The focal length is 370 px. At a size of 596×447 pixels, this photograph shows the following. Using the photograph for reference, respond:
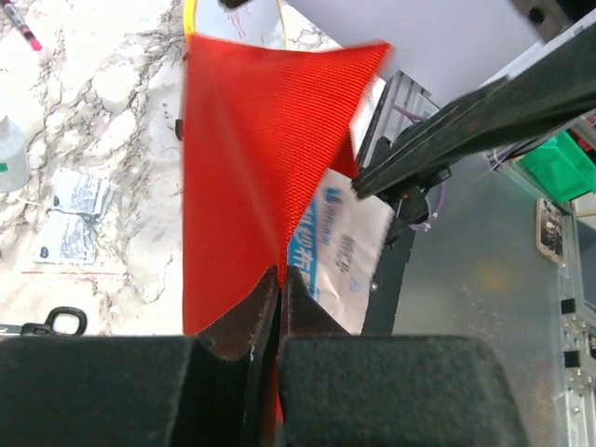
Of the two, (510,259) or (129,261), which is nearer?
(129,261)

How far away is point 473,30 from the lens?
66.3cm

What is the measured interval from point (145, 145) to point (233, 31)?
0.193m

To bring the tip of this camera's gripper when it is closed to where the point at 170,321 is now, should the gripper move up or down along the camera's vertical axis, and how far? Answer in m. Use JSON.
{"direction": "down", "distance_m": 0.079}

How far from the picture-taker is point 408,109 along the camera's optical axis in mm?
743

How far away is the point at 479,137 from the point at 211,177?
0.111m

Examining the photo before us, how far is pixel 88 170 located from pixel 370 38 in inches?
23.64

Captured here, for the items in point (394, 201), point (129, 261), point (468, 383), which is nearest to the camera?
point (468, 383)

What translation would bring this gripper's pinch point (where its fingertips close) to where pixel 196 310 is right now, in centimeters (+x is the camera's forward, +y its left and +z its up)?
(4.1, 4.8, -2.4)

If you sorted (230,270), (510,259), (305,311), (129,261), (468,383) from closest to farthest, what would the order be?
1. (468,383)
2. (305,311)
3. (230,270)
4. (129,261)
5. (510,259)

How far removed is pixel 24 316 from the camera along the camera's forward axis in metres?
0.323

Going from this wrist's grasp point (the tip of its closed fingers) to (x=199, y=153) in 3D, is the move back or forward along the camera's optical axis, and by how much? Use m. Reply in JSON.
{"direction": "forward", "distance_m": 0.028}

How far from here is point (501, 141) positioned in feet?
0.408

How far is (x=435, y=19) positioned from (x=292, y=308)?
0.747m

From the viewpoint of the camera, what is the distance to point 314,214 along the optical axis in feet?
0.533

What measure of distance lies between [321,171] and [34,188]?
0.372 meters

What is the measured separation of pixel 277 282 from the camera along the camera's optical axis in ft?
0.404

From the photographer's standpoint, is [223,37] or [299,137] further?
[223,37]

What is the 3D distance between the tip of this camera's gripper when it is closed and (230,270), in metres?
0.029

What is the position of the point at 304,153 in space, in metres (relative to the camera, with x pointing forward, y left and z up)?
(0.120, -0.001, 0.025)

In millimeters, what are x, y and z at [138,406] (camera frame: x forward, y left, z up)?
(30, 13, -15)

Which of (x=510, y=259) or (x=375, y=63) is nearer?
(x=375, y=63)

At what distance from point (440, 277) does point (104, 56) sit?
58.1 cm

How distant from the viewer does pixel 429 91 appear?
0.787 meters

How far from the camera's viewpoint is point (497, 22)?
0.641 meters

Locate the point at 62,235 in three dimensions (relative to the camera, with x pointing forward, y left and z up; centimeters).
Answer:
(35.4, 23.4, -0.7)

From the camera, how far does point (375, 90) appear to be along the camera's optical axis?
0.718 m
